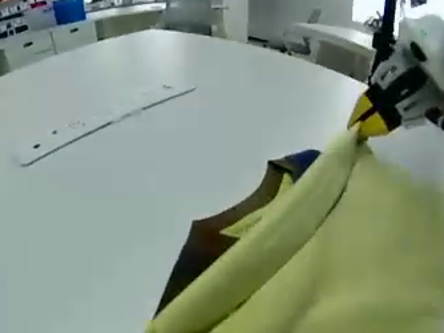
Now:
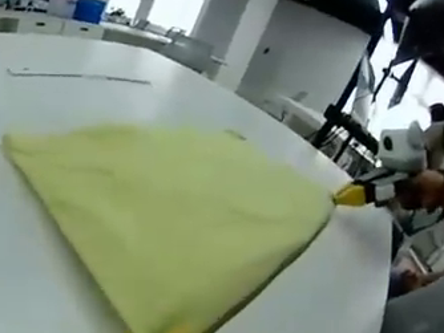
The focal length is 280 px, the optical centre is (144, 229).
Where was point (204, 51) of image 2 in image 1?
[201, 3]
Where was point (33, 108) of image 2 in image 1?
[83, 241]
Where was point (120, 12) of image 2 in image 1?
out of view
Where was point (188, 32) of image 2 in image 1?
out of view
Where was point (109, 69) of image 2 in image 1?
[139, 88]
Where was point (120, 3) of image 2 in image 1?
out of view
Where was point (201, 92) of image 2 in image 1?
[253, 71]
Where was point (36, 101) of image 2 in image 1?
[80, 219]
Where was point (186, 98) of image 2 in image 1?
[251, 95]
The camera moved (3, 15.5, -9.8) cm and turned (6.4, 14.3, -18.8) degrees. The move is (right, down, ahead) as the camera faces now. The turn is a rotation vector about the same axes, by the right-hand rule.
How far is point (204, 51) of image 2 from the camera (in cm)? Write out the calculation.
Same point in image 1: (201, 3)
Lens distortion: too large to triangulate
Depth: about 245.0 cm
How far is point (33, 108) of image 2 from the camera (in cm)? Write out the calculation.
Same point in image 1: (83, 241)
Lens distortion: too large to triangulate
Depth: about 29.8 cm
